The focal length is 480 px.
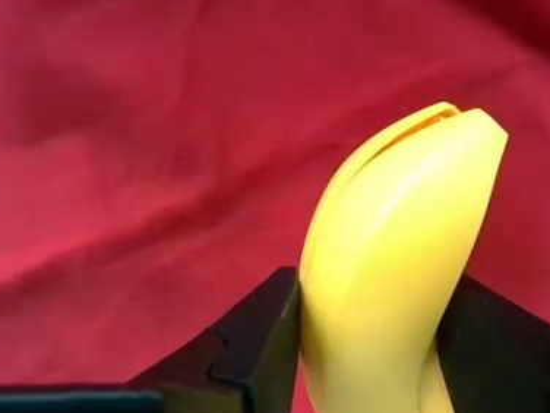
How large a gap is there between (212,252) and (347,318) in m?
0.063

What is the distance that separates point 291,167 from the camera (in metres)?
0.128

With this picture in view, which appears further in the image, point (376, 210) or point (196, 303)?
point (196, 303)

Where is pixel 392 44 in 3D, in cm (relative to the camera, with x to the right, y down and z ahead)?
(2.9, -3.9, 11.3)

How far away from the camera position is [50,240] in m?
0.144

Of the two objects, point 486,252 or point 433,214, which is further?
point 486,252

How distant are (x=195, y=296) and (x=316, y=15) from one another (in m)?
0.088

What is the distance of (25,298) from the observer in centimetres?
15.4

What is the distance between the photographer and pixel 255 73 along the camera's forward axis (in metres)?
0.119

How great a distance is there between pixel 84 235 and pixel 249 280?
4.9cm

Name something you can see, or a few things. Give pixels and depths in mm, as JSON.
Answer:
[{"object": "yellow toy banana", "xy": [394, 286], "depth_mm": 85}]

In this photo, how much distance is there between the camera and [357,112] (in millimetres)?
122

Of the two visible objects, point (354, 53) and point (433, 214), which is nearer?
point (433, 214)

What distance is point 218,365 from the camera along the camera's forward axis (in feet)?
0.209

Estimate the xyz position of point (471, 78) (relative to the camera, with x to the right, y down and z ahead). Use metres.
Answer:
(0.049, -0.032, 0.114)

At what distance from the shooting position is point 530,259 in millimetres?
134

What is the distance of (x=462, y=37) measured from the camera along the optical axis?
4.29 inches

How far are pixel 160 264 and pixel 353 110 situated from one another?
7.2 centimetres
